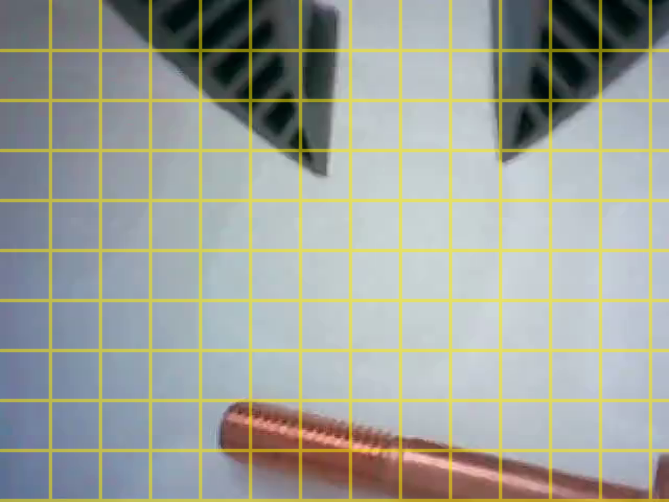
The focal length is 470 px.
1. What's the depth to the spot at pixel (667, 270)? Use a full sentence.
From the viewpoint of this photo, the spot at pixel (667, 270) is 18 cm away.
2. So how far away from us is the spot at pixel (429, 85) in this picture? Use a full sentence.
The depth of the spot at pixel (429, 85) is 16 cm.
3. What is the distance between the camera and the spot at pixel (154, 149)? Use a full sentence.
Looking through the camera, the spot at pixel (154, 149) is about 19 cm away.
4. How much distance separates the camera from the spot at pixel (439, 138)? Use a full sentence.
The range from the camera to the spot at pixel (439, 138) is 17 cm.
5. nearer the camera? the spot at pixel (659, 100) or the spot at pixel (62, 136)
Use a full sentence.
Between the spot at pixel (659, 100) and the spot at pixel (62, 136), the one that comes first in depth is the spot at pixel (659, 100).
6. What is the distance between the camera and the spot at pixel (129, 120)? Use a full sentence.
From the viewpoint of this photo, the spot at pixel (129, 120) is 18 cm away.
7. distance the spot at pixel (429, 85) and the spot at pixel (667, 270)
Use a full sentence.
The straight-line distance between the spot at pixel (429, 85) and the spot at pixel (667, 270) is 12 cm.
